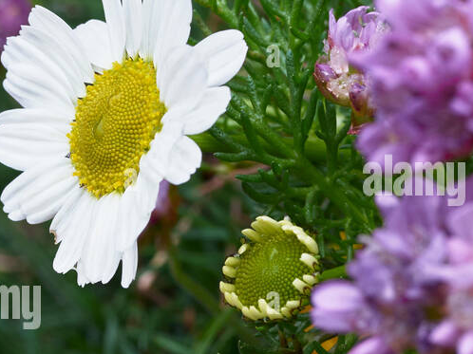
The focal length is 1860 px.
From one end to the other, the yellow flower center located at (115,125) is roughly 1.9 cm.
